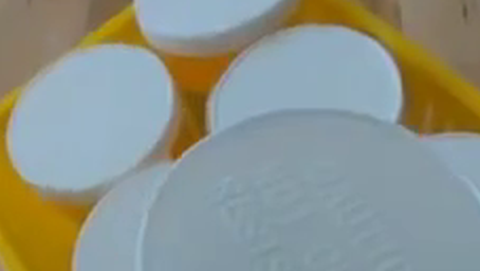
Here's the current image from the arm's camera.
> Pushed sideways the long way to the frame's border, which border does the round white cap at (x=96, y=111) hit, left or right?
right
> If an object sitting exactly at the photo's centre swapped places with the round white cap at (x=96, y=111), which way would the round white cap at (x=96, y=111) move, right or left?
right
